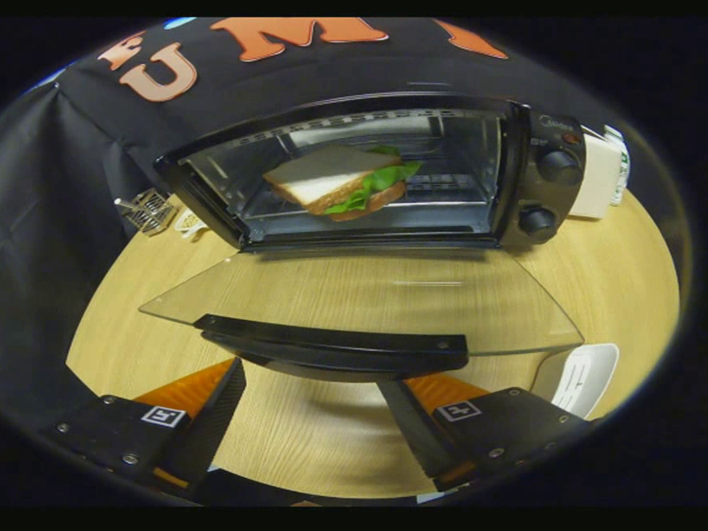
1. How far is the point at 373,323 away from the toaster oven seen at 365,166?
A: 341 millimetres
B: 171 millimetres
B
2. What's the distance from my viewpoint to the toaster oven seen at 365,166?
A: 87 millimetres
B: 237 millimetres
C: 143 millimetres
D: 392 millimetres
B
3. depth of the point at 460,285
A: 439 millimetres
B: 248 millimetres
B
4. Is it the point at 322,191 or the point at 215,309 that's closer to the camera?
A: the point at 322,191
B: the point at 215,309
A
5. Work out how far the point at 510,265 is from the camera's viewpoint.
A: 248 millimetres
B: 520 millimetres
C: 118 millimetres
A
